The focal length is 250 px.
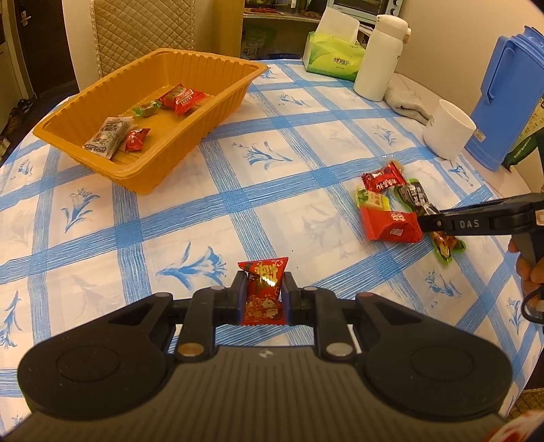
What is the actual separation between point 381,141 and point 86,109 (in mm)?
439

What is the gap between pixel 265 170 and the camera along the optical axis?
28.4cm

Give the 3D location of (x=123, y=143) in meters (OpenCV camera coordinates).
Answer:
(-0.184, -0.092, 0.281)

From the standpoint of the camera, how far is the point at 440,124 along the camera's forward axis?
328 mm

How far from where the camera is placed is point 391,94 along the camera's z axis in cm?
43.3

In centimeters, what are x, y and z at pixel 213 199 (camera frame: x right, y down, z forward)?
(-5.2, -1.6, 25.0)

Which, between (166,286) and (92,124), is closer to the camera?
(166,286)

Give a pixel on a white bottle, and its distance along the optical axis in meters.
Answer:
(379,57), 0.372 meters

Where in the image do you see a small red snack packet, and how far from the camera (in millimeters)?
(264, 287), 141 millimeters

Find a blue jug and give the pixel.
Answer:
(506, 99)

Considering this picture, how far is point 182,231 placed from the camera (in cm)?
22.5

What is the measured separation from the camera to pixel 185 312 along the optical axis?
89 mm

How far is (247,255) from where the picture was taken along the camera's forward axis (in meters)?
0.219

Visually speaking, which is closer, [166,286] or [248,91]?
[166,286]

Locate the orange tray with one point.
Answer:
(211, 112)

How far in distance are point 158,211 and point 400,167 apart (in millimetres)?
305

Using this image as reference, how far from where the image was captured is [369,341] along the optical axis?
0.072 metres

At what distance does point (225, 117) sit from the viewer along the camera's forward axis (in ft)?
1.083

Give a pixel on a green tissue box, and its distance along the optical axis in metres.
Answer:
[331,56], 0.446 metres

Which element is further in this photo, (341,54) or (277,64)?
(277,64)

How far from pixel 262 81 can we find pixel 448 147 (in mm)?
354

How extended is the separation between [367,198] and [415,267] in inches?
3.63
